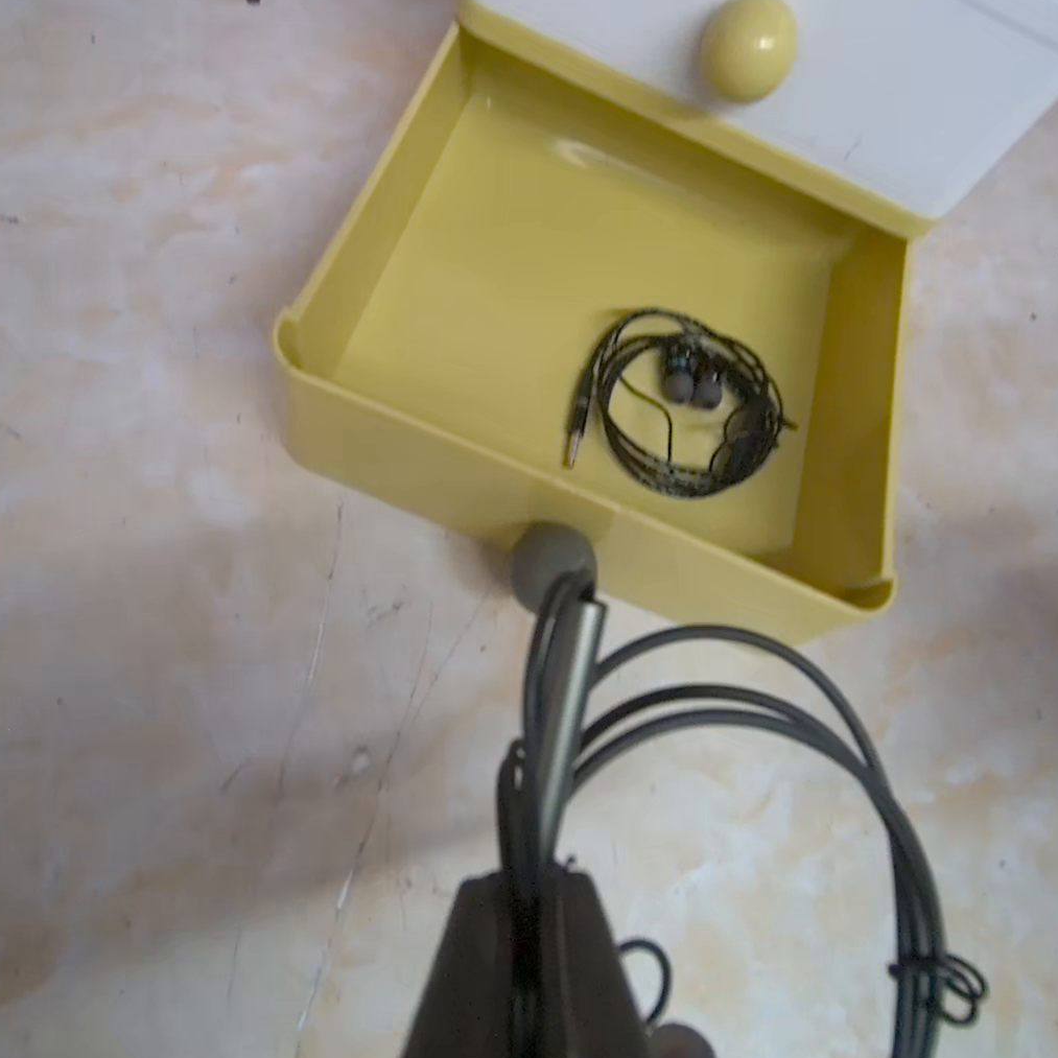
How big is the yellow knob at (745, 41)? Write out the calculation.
Actual size ≈ 2.9 cm
Endpoints: (713, 15), (786, 75)
Apparent size = sqrt((786 - 713)^2 + (75 - 15)^2) = 94 px
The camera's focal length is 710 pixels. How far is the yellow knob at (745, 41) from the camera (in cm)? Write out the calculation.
Distance = focal length * actual size / apparent size = 710 * 2.9 / 94 = 21.9 cm
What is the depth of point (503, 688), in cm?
23.4
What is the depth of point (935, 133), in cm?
23.7
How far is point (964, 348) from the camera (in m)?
0.357
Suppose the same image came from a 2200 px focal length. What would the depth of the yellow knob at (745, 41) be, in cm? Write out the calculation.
Distance = focal length * actual size / apparent size = 2200 * 2.9 / 94 = 67.9 cm
